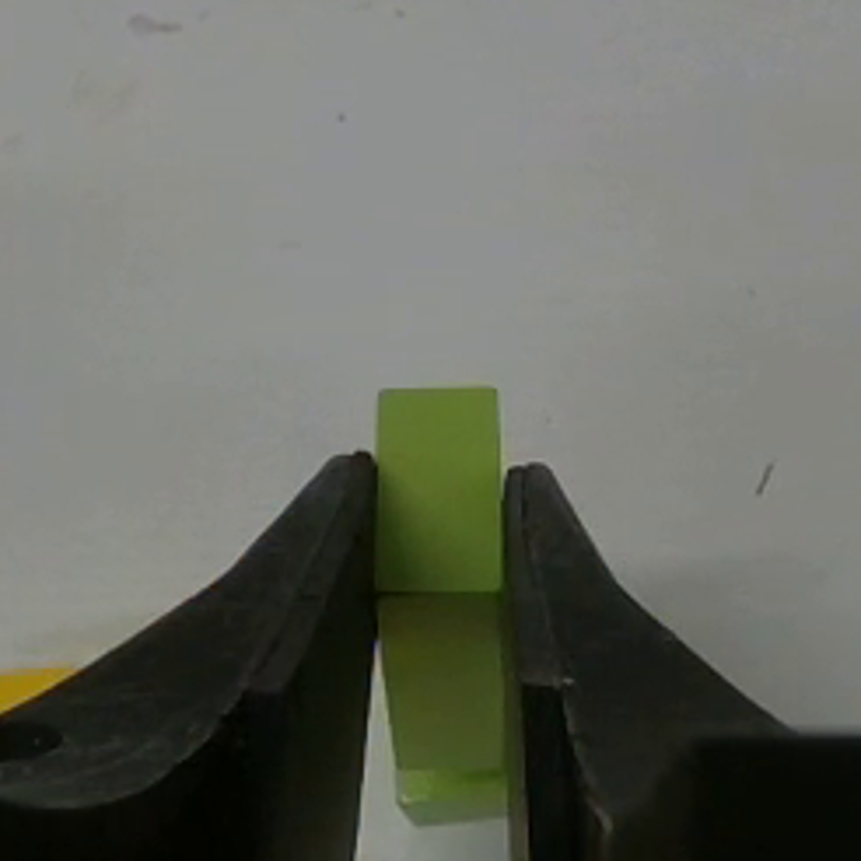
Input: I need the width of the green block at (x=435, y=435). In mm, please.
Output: approx. 12 mm
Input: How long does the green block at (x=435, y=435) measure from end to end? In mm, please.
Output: approx. 21 mm
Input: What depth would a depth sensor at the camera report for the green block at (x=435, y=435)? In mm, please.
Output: approx. 138 mm
